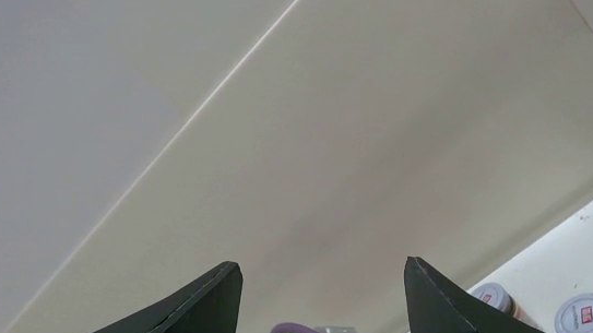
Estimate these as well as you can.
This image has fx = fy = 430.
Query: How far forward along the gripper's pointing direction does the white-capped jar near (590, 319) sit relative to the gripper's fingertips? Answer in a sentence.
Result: The approach-axis offset between the TCP and the white-capped jar near (590, 319) is 11.2 cm.
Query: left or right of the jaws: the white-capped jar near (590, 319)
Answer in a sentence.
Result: With the gripper as reference, the white-capped jar near (590, 319) sits to the right.
